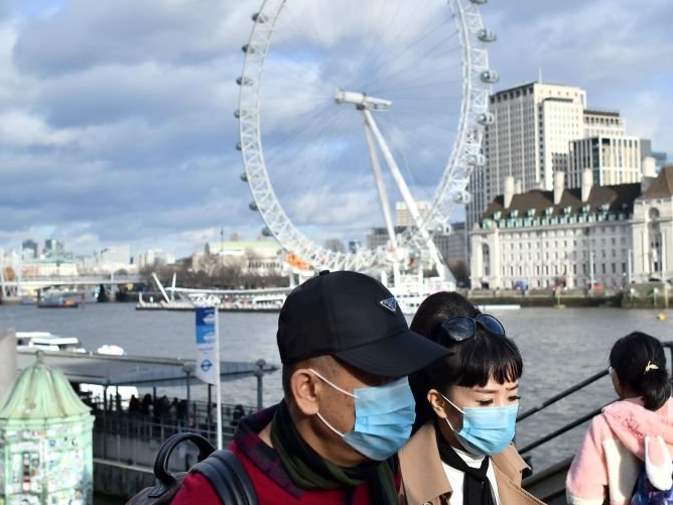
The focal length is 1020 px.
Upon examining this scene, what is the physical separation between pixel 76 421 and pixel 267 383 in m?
19.3

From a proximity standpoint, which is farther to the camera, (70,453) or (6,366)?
(6,366)

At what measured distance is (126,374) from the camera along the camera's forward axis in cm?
2147

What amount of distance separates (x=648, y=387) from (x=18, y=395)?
36.8 feet

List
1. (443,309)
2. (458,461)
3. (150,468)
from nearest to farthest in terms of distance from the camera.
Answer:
(458,461)
(443,309)
(150,468)

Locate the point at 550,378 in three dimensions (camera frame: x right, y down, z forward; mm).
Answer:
(6384, 3756, 30349)

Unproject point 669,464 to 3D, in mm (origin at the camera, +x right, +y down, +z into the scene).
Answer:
(1165, 741, 3551)

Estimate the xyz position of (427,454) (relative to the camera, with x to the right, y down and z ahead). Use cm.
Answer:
(23, 51, 258)

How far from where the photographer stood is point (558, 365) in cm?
3532

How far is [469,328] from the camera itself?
276 centimetres

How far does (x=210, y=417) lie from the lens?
19.9 meters

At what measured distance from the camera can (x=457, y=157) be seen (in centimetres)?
4612

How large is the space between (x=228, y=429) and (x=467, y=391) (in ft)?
57.6

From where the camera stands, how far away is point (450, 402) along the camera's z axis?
269cm

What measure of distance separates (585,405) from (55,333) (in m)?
52.1

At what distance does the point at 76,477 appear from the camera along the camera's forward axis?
44.8ft

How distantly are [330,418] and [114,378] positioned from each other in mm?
19651

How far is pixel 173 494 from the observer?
2.12 meters

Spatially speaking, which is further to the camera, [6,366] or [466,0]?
[466,0]

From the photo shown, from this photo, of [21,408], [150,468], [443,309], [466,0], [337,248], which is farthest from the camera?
[337,248]

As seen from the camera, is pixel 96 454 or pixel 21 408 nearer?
pixel 21 408

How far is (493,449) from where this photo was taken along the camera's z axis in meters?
2.62

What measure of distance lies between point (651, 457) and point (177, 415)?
18.7 metres
